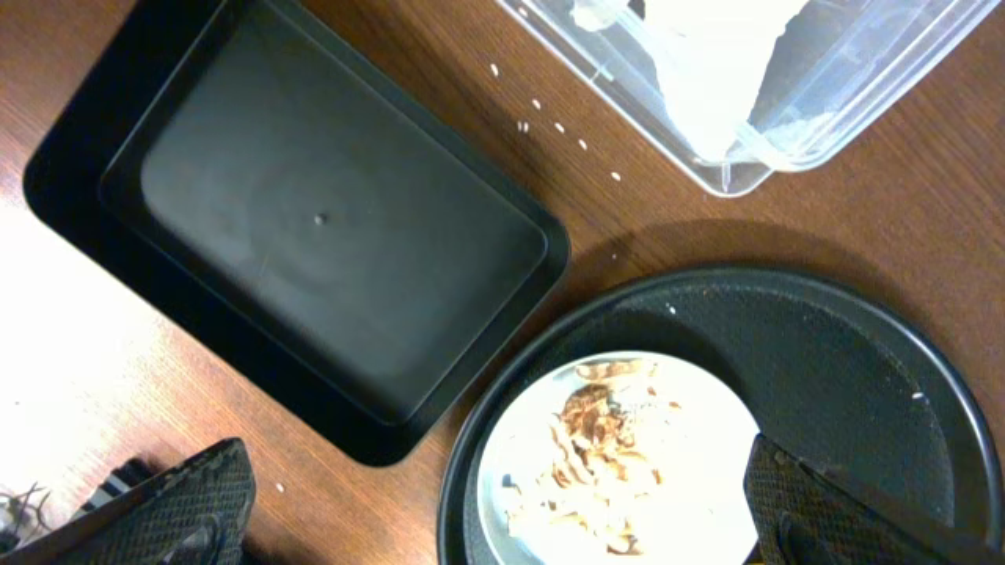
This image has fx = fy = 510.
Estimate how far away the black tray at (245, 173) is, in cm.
29.2
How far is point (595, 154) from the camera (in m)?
0.320
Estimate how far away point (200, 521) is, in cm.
7.9
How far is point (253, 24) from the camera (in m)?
0.310
